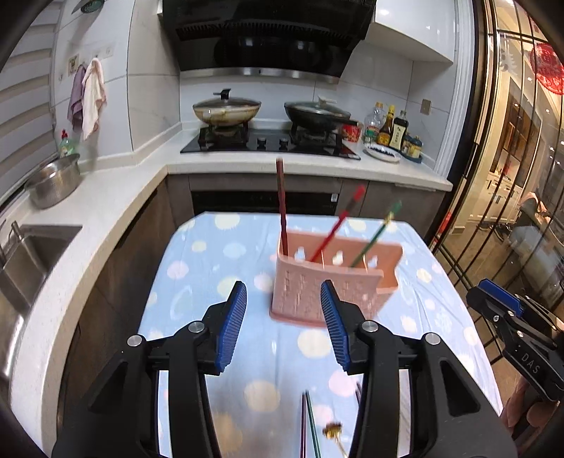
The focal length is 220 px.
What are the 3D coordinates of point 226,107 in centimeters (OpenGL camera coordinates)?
(-22.9, 49.8, -77.2)

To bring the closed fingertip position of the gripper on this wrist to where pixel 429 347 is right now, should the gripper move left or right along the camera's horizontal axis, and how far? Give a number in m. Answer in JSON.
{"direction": "right", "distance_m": 0.053}

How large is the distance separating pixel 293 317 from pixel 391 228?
426 mm

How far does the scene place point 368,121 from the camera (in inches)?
46.31

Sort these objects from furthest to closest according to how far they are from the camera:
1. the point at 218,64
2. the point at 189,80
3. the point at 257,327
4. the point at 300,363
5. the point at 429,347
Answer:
the point at 189,80 > the point at 218,64 > the point at 257,327 > the point at 300,363 > the point at 429,347

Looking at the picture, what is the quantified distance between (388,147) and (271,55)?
81.9 cm

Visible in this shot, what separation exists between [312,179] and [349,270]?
0.605m

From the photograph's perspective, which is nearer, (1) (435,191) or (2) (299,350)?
(2) (299,350)

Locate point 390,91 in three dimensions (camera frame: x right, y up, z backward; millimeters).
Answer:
(704, 899, -1077)

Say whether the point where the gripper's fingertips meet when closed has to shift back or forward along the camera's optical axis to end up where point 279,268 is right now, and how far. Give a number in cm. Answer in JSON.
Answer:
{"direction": "forward", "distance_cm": 13.5}

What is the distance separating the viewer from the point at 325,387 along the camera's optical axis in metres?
0.248

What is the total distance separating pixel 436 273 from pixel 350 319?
526 millimetres

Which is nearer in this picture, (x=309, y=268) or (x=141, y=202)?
(x=309, y=268)

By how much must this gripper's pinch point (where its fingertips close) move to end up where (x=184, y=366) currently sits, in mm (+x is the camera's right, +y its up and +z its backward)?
(-32, -10, 76)

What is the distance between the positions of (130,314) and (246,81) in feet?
3.999

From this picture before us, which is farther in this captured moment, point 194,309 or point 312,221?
point 312,221

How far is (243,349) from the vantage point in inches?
11.37

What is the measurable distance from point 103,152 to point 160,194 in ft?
1.115

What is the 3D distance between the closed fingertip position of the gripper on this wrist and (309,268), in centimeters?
12.4

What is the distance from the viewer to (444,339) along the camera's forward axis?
30.2 cm

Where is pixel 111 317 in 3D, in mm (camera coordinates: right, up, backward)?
(-404, -211, -362)

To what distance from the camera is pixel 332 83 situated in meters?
1.017

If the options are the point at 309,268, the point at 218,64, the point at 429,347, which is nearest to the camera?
the point at 429,347

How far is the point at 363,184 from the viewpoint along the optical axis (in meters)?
0.838

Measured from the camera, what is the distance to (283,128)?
3.891 feet

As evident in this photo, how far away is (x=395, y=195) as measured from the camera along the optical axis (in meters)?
0.882

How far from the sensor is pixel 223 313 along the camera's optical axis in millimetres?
86
